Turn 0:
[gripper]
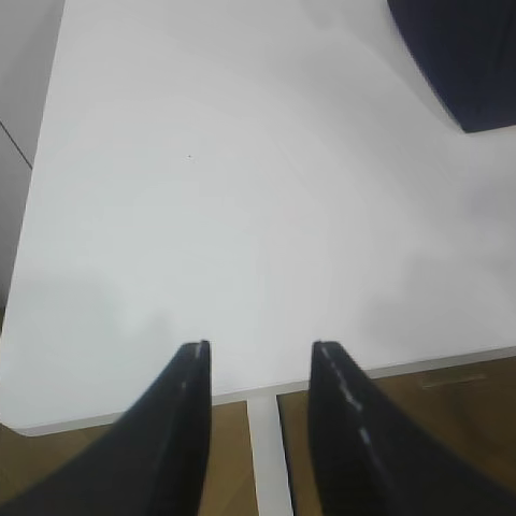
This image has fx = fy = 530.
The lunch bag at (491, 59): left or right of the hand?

right

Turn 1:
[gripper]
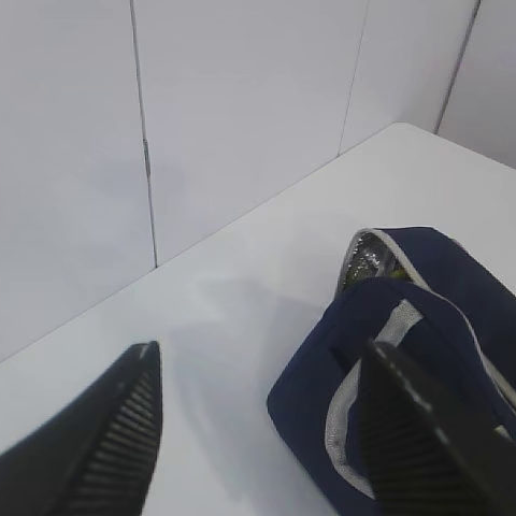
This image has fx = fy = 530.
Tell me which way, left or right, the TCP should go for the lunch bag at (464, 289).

right

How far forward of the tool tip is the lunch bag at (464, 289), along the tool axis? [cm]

27.8 cm

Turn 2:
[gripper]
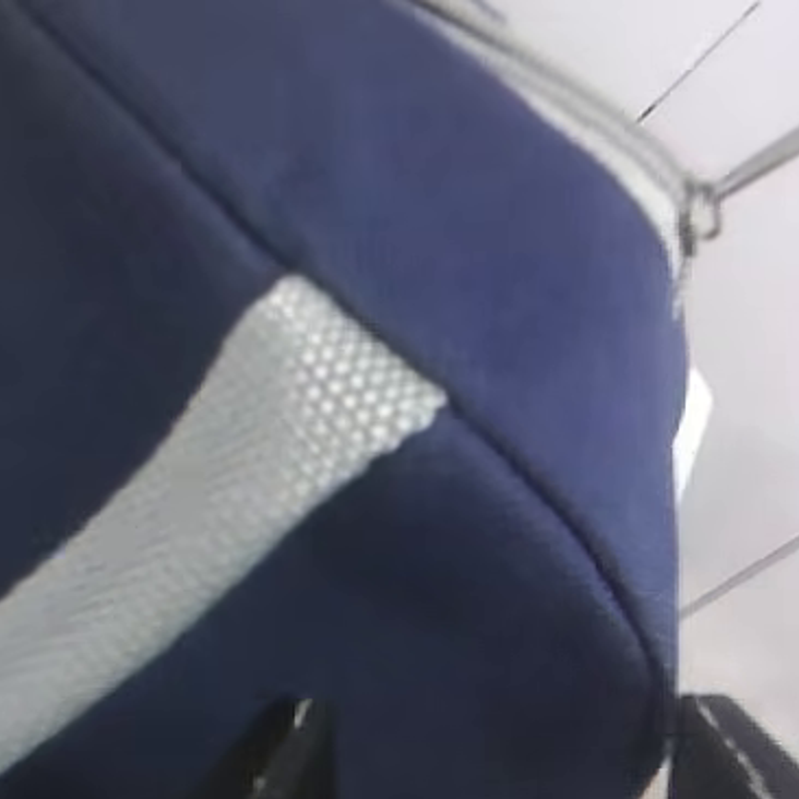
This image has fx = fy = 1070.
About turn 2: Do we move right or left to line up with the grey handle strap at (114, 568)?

left

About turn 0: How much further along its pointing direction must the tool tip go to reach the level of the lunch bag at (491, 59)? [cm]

29.3 cm

